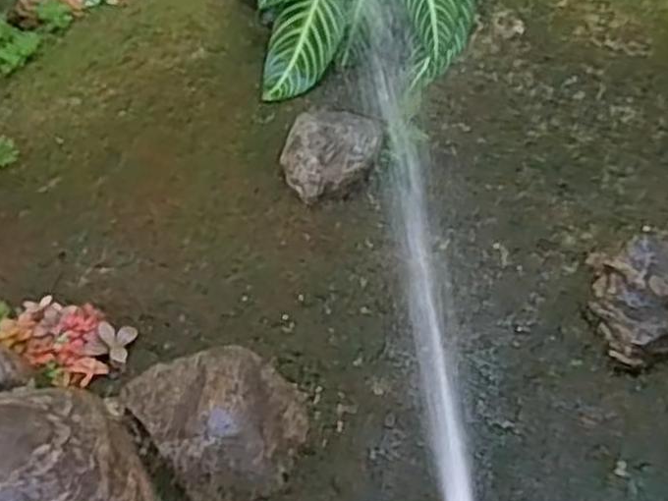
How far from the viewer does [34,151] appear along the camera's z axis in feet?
5.145

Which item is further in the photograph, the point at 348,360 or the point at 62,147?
the point at 62,147

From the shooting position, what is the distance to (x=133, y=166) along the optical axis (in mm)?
1523

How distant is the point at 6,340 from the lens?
1256mm

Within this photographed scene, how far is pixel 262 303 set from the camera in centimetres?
135.3

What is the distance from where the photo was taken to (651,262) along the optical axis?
130.3 centimetres

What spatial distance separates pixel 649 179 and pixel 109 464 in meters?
1.061

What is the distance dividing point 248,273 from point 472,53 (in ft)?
2.146

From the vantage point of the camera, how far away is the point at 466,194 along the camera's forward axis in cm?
147.2

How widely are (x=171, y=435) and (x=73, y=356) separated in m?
0.248

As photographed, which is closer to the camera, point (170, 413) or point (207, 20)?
point (170, 413)

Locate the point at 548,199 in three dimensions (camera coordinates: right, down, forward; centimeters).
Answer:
(39.8, -9.4, 145.9)

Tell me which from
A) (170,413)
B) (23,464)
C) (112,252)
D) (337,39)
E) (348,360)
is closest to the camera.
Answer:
(23,464)

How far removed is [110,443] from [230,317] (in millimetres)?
310

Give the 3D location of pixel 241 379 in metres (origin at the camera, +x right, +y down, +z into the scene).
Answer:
(-0.136, 0.189, 1.160)

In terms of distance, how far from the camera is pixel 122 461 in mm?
1099

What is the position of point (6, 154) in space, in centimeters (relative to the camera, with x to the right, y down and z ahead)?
(-64.5, -18.9, 156.4)

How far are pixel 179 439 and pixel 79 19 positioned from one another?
1088 millimetres

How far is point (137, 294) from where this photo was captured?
4.505ft

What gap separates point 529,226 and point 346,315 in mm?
386

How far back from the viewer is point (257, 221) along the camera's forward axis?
4.770ft

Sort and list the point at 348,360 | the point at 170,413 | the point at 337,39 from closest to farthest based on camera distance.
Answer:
the point at 170,413 → the point at 348,360 → the point at 337,39
